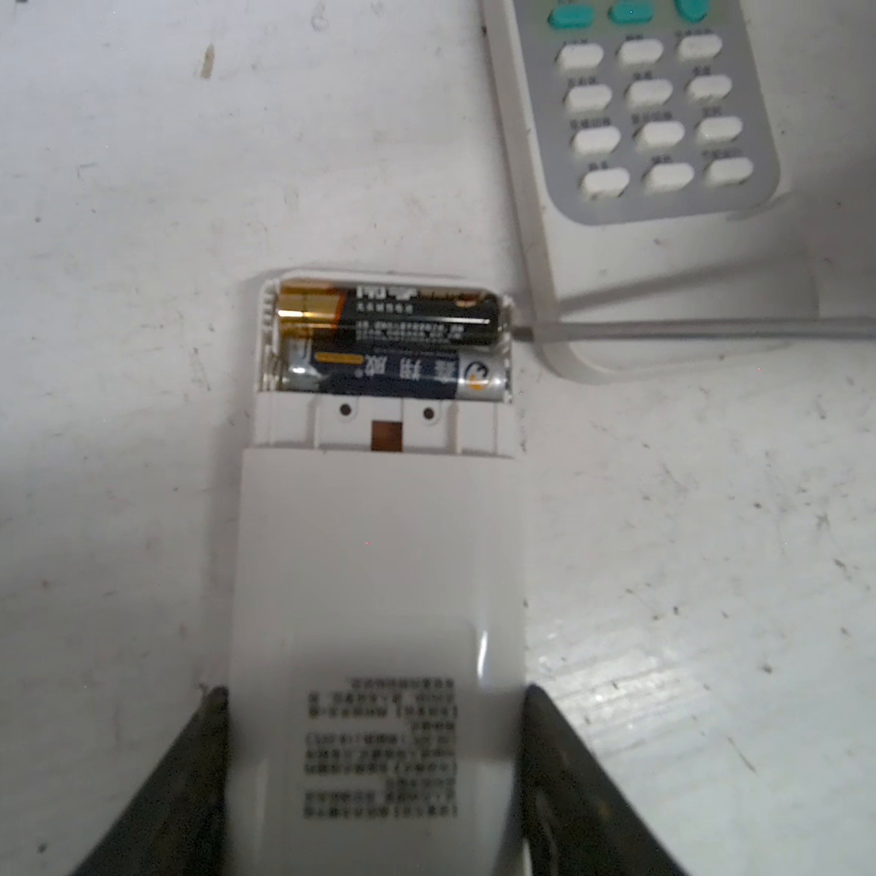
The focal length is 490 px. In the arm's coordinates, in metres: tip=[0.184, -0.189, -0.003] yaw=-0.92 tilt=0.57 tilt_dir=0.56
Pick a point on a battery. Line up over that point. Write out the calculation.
Battery: at (348, 314)
Where the gripper would land: (368, 711)
Gap right in the picture ~ -0.003 m
Gap up in the picture ~ 0.073 m
Picture right, in the arm's axes = (cos(yaw), sin(yaw)) = (cos(-0.92), sin(-0.92)) = (0.606, -0.796)
Picture up, in the arm's axes = (-sin(yaw), cos(yaw)) = (0.796, 0.606)
Move = gap right * picture right + gap up * picture up = -0.003 * (0.606, -0.796) + 0.073 * (0.796, 0.606) = (0.056, 0.047) m
New position = tip + move = (0.184, -0.189) + (0.056, 0.047) = (0.240, -0.142) m
Length of the move = sqrt(0.056**2 + 0.047**2) = 0.073 m
Lined up already (within 0.02 m)? 0.073 >= 0.02, so no
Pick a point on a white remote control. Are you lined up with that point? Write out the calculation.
White remote control: at (655, 211)
Where the gripper would land: (368, 711)
Gap right in the picture ~ 0.058 m
Gap up in the picture ~ 0.091 m
Picture right, in the arm's axes = (cos(yaw), sin(yaw)) = (cos(-0.92), sin(-0.92)) = (0.606, -0.796)
Picture up, in the arm's axes = (-sin(yaw), cos(yaw)) = (0.796, 0.606)
Move = gap right * picture right + gap up * picture up = 0.058 * (0.606, -0.796) + 0.091 * (0.796, 0.606) = (0.108, 0.009) m
New position = tip + move = (0.184, -0.189) + (0.108, 0.009) = (0.292, -0.180) m
Length of the move = sqrt(0.108**2 + 0.009**2) = 0.108 m
Lined up (within 0.02 m)? 0.108 >= 0.02, so no
